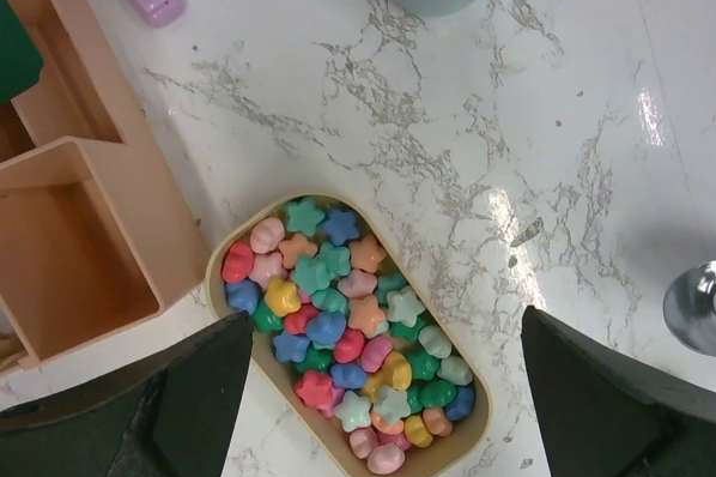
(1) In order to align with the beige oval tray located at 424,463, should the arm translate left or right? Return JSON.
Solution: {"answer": "right"}
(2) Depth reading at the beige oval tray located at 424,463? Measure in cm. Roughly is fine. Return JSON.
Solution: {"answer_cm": 30}
